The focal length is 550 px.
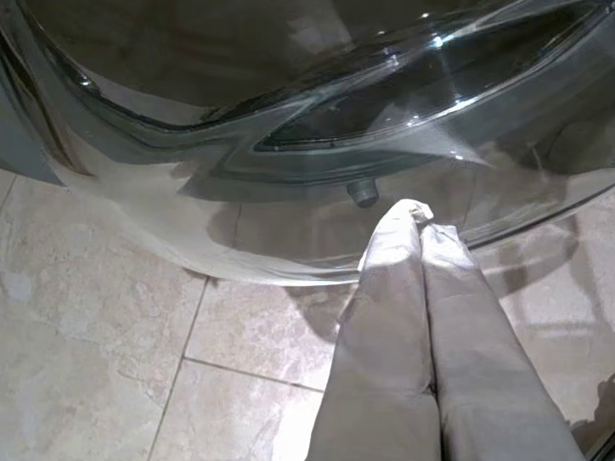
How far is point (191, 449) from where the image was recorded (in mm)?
714

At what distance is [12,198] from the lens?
878 mm

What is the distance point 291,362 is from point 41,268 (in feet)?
1.27

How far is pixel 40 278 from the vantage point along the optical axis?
2.710 ft

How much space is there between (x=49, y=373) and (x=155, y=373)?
144 mm

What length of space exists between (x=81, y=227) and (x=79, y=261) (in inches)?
2.02

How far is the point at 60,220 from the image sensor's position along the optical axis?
0.85 m

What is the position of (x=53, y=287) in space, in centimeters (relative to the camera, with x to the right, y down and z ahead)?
(-35.4, 8.2, 81.9)

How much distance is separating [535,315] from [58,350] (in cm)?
65.1

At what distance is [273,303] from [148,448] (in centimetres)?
24.5

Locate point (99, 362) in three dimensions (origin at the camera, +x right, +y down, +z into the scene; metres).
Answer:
(-0.277, 0.180, 0.771)

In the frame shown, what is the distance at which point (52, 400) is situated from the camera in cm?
76.2

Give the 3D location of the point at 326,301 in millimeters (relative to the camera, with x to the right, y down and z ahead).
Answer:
(28, 99, 766)

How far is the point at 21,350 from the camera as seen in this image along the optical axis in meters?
0.79

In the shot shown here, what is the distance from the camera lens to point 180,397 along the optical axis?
740 mm

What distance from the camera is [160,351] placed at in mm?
766

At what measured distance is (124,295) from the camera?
801mm

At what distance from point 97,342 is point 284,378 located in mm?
263
